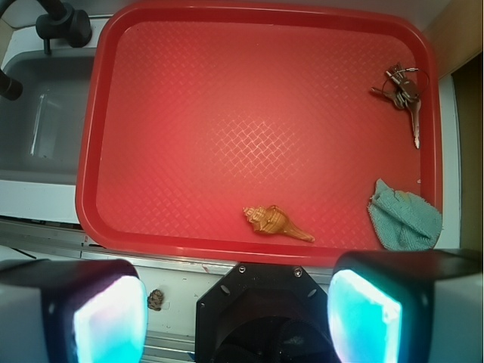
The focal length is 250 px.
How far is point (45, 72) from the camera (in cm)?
34.3
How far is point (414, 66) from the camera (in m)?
0.288
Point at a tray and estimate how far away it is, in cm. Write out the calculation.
Pixel: (88, 150)
Edges: (84, 120), (439, 145)
Span in the image = sqrt((439 - 84)**2 + (145 - 120)**2) = 356 px
Physical span ~ 41.8 cm
Depth = focal length * physical span / span in the image = 250 * 41.8 / 356 = 29.4 cm
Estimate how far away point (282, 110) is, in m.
0.296
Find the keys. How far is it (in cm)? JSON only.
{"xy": [402, 94], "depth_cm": 27.9}
